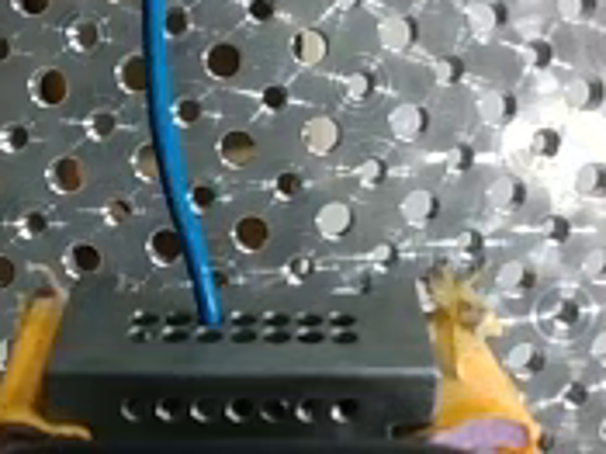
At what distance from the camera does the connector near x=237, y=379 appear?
The depth is 10.8 centimeters.
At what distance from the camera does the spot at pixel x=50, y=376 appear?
The depth is 10.7 centimeters.
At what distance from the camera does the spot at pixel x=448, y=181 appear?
The depth is 24.8 centimeters.
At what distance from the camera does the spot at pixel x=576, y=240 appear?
The depth is 25.2 centimeters.
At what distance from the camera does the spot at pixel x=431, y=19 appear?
The depth is 24.4 centimeters.
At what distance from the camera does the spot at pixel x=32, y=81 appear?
The depth is 23.9 centimeters.
